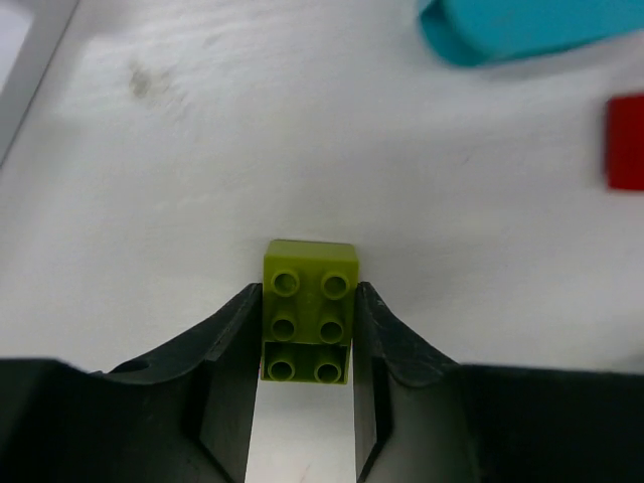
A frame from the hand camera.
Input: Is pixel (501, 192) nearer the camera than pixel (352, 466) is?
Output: yes
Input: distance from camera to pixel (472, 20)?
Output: The depth of pixel (472, 20) is 94 mm.
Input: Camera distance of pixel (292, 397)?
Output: Seen from the camera, pixel (292, 397) lies at a depth of 163 mm.
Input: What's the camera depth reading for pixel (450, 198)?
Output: Along the camera's viewing axis, pixel (450, 198) is 137 mm out.
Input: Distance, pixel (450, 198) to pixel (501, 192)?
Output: A straight line from pixel (450, 198) to pixel (501, 192) would be 18 mm long.
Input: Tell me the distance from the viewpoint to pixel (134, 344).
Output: Relative to the camera, pixel (134, 344) sits at a depth of 156 mm.
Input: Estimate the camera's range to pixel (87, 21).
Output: In this image, the depth of pixel (87, 21) is roughly 120 mm.
